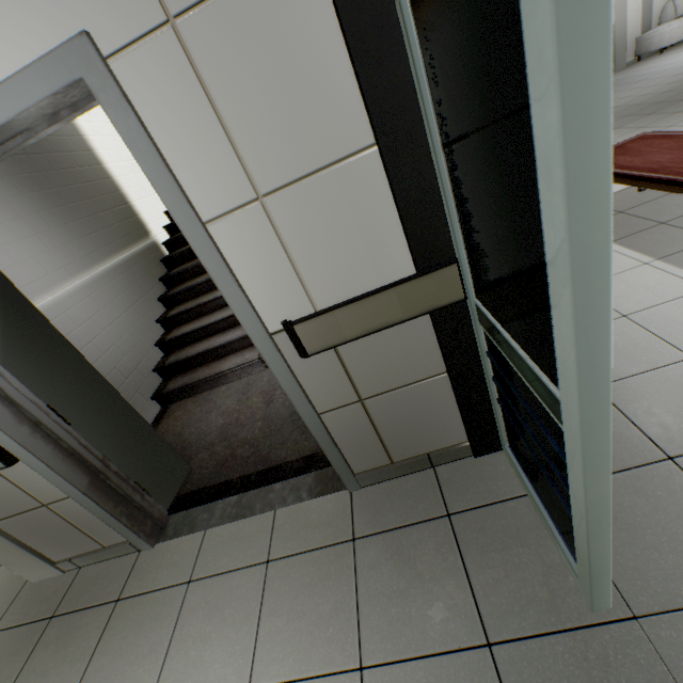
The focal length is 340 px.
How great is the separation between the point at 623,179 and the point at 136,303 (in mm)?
5042

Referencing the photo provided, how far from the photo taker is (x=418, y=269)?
4.30 feet

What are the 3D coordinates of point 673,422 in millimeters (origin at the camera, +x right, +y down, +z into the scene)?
(1577, 382, 1620)

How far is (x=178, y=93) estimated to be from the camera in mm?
1036

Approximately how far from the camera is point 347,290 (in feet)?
4.53

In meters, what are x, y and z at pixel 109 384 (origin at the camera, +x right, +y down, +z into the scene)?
(-1.56, 0.29, 2.30)

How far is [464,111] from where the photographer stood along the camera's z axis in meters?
0.81

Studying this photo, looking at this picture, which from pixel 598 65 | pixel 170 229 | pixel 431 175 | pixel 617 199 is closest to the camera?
pixel 598 65

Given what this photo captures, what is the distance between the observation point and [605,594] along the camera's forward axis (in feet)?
3.78

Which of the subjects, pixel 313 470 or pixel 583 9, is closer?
pixel 583 9

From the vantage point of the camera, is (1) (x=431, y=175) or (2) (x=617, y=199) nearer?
(1) (x=431, y=175)

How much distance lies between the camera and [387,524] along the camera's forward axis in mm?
1759

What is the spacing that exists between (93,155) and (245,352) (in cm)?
322

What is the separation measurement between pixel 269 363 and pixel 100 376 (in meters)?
1.48

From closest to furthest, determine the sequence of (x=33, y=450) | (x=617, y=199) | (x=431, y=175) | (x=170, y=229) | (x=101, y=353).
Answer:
(x=431, y=175) < (x=33, y=450) < (x=101, y=353) < (x=617, y=199) < (x=170, y=229)

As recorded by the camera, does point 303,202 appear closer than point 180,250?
Yes

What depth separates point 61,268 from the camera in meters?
3.26

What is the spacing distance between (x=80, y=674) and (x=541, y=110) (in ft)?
9.48

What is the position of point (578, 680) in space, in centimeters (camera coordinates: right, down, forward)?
(77, 109, 110)

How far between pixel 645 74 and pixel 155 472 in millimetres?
12669

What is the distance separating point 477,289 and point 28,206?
4.03m

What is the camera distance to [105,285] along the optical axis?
3699 mm

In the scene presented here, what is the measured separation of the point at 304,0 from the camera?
37.0 inches
